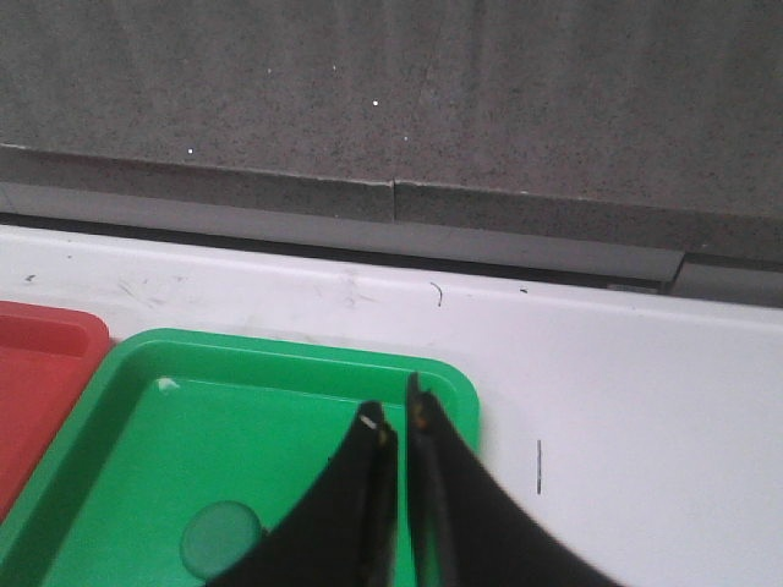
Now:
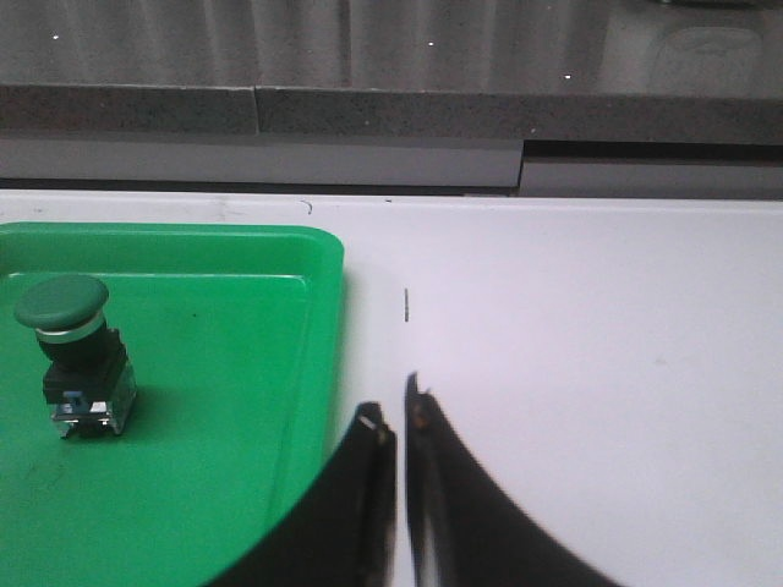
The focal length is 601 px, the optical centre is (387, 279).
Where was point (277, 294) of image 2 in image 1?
hidden
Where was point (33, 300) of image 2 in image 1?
[197, 547]
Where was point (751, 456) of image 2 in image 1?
out of view
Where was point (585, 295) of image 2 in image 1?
[738, 477]
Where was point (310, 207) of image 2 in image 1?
[440, 295]
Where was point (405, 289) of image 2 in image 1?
[538, 441]
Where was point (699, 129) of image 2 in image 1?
out of view
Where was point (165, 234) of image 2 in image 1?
[302, 360]
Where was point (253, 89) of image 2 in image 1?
[392, 185]
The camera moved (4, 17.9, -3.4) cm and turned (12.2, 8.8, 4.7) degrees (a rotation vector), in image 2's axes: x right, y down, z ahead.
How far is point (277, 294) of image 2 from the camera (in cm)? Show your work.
In image 1: hidden, so can't triangulate
Estimated depth ≈ 40.8 cm
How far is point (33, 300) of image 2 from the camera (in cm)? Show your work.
In image 1: (197, 547)
Lens distortion: small
With the camera's turn undone = (197, 547) rotated by (-12.2, -8.8, -4.7) degrees = (87, 769)
Parallax in y = 769 - 300 = 469 px
Pixels from centre = 769 - 279 = 490 px
Depth = (focal length * move down - pixels from centre * move ahead) / parallax = (601 * 17.9 - 490 * (-3.4)) / 469 = (10757.9 - (-1666)) / 469 = 12423.9 / 469 = 26.5 cm
